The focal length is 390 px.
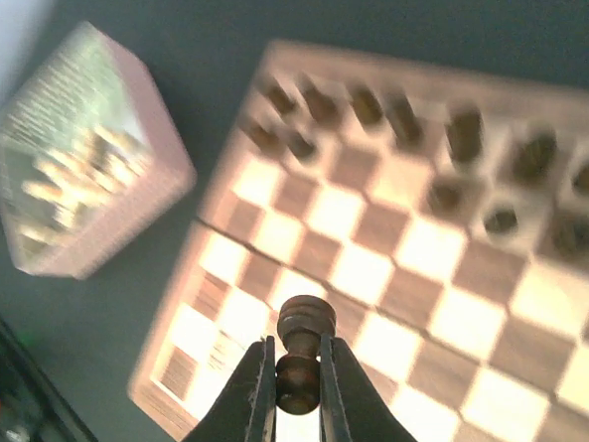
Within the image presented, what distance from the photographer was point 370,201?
9.28 inches

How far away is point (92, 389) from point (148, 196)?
181mm

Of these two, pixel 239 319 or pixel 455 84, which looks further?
pixel 239 319

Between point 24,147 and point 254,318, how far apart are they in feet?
1.138

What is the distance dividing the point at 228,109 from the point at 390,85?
0.144m

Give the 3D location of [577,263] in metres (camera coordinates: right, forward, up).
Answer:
(0.135, 0.186, -0.020)

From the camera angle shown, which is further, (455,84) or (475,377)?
(455,84)

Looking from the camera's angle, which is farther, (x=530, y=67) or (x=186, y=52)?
(x=186, y=52)

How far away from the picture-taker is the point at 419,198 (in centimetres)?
22.4

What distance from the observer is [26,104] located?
15.18 inches

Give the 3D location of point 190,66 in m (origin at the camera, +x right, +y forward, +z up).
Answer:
(-0.097, 0.359, 0.144)

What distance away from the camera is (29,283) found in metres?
0.404

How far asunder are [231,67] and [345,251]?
20.1 cm

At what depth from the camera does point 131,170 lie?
34.2 cm

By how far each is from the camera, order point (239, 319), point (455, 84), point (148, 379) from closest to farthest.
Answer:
point (455, 84), point (239, 319), point (148, 379)

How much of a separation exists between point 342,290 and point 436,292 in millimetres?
53

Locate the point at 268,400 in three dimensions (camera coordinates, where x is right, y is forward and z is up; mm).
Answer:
(-4, 66, -31)

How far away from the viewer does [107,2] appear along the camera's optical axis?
437mm

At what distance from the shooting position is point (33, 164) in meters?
0.414

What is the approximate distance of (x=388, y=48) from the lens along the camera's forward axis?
0.906 ft

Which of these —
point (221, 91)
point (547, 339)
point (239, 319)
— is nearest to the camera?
point (547, 339)

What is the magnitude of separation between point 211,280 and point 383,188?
0.135 m

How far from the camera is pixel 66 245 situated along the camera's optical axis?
1.060 ft
